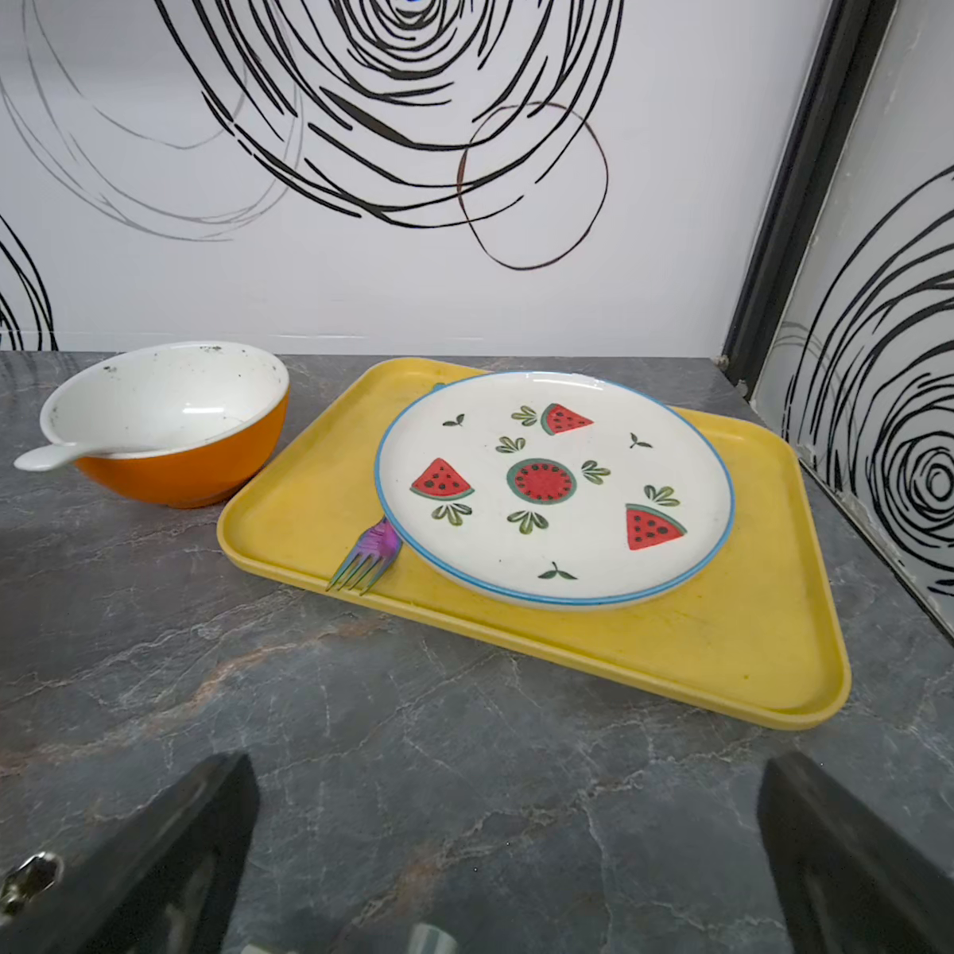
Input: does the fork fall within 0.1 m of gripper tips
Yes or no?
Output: No.
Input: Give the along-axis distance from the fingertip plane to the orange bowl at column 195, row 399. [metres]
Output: Roughly 0.254 m.
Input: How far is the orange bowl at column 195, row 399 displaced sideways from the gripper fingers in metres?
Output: 0.196 m to the left.
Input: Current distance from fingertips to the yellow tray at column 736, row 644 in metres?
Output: Roughly 0.187 m.
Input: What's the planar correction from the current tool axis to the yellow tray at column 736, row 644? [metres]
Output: 0.105 m to the right, 0.088 m down.
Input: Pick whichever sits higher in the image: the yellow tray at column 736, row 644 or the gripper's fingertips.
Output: The yellow tray at column 736, row 644.
